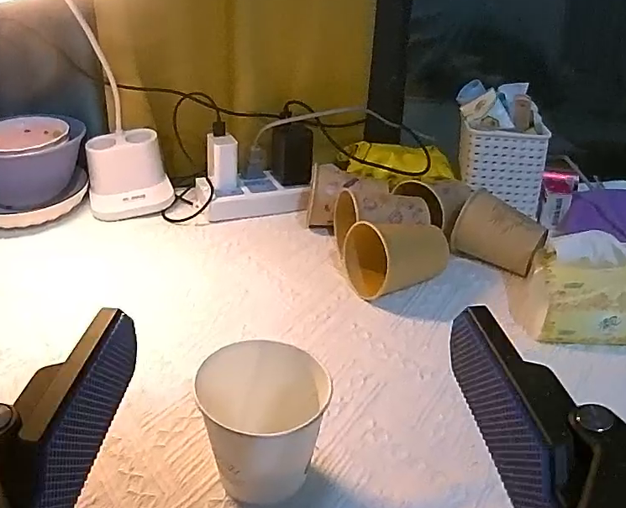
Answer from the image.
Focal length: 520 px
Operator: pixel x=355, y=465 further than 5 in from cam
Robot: Yes
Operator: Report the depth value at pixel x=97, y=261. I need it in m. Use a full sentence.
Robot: The camera sees pixel x=97, y=261 at a depth of 0.492 m.
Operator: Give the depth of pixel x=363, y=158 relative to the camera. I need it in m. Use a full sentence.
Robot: Seen from the camera, pixel x=363, y=158 lies at a depth of 0.604 m.
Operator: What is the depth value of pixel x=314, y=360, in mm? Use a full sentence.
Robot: Pixel x=314, y=360 lies at roughly 280 mm from the camera.
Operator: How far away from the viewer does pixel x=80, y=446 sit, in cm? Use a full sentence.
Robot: The estimated depth of pixel x=80, y=446 from the camera is 8.4 cm.
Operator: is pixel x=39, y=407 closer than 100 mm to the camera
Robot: Yes
